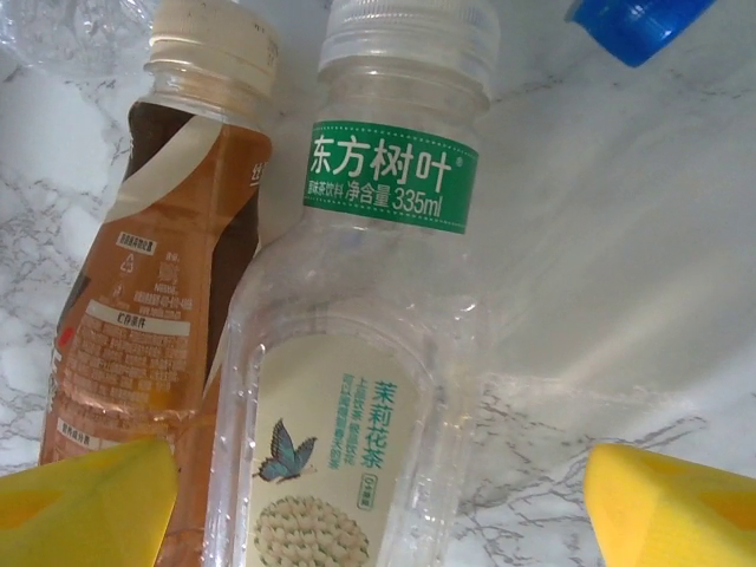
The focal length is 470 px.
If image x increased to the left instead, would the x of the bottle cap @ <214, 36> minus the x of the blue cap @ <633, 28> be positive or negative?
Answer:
Positive
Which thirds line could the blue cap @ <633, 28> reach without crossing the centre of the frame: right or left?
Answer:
Right
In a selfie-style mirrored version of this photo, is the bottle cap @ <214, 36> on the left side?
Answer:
No
